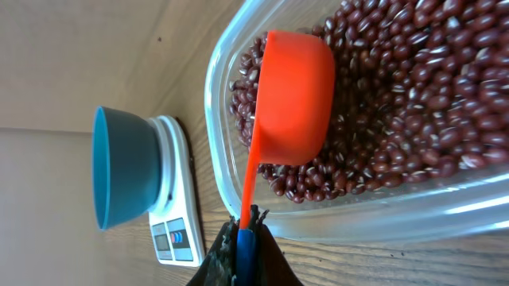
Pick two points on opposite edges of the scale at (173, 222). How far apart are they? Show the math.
Real span ~ 20.8 cm
Opposite edges: (158, 117), (181, 264)
Span in pixels = sqrt((181 - 158)**2 + (264 - 117)**2) = 149 px
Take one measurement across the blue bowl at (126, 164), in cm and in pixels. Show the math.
Real span ~ 14.0 cm
Opposite edges: (126, 112), (126, 221)
Span in pixels = 221 - 112 = 109 px
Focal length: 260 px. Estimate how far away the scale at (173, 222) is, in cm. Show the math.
Depth = focal length * real span / span in pixels = 260 * 20.8 / 149 = 36.3 cm
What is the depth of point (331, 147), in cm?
13.6
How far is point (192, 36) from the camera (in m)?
0.368
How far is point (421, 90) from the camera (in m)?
0.110
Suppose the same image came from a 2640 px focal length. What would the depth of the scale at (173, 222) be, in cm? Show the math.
Depth = focal length * real span / span in pixels = 2640 * 20.8 / 149 = 368.5 cm
